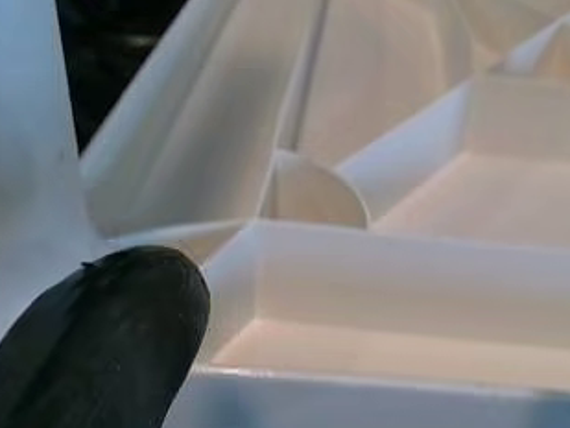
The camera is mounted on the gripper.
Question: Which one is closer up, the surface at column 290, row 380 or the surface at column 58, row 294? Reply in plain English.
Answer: Looks like the surface at column 58, row 294.

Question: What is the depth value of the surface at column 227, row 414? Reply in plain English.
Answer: 16 cm, roughly.

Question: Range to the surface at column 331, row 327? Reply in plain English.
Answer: It's about 20 cm away.

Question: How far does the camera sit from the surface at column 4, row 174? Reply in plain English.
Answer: It's roughly 14 cm from the lens.

